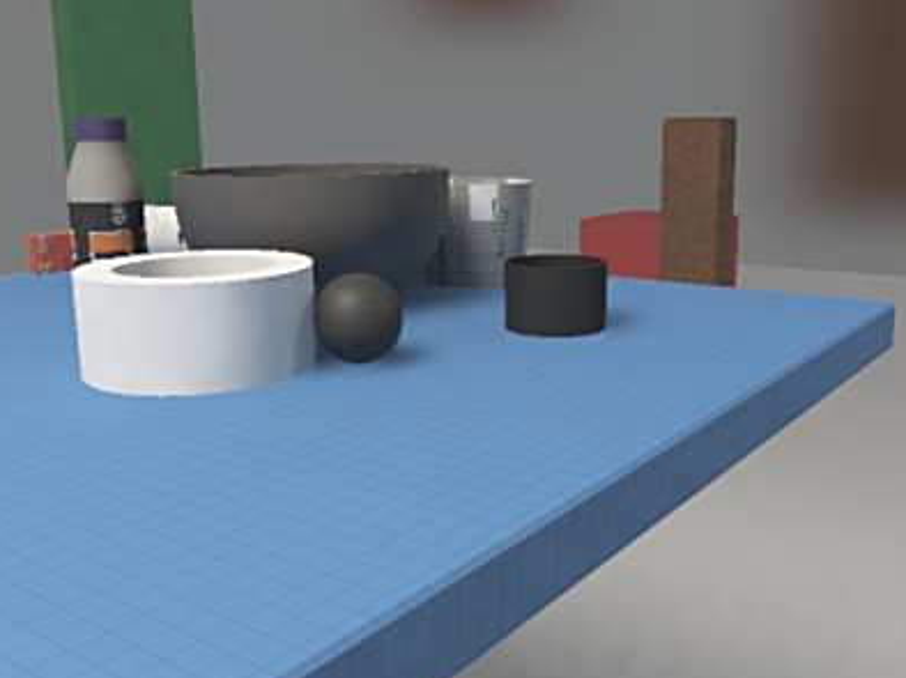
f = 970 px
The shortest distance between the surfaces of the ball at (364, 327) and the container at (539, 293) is 7.7 centimetres.
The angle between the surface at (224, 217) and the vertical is 7 deg.
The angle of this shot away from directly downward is 77 deg.
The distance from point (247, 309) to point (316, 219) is 12.2 centimetres.
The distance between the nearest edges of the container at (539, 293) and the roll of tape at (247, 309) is 11.0 centimetres.
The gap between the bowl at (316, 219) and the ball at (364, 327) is 6.4 centimetres.
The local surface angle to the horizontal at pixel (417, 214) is 82 deg.
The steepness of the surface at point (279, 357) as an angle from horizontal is 90 deg.
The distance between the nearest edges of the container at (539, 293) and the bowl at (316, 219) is 5.5 centimetres.
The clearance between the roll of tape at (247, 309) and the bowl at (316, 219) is 2.5 centimetres.
